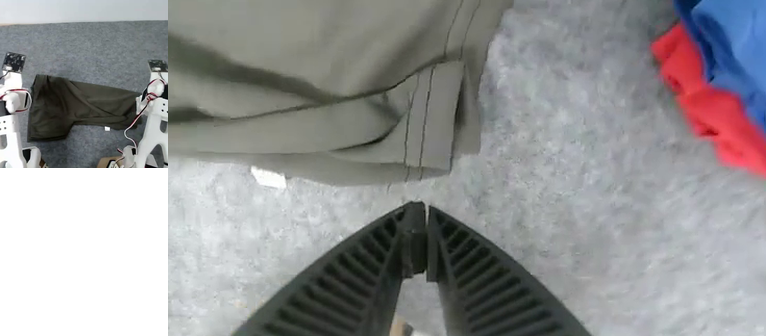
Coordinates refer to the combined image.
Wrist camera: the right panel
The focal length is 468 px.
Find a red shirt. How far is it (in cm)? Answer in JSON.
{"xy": [718, 114], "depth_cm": 19.4}
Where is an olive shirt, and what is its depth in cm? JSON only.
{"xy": [292, 16], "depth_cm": 20.0}
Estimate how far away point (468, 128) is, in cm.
20.8
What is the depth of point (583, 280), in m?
0.224
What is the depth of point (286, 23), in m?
0.200
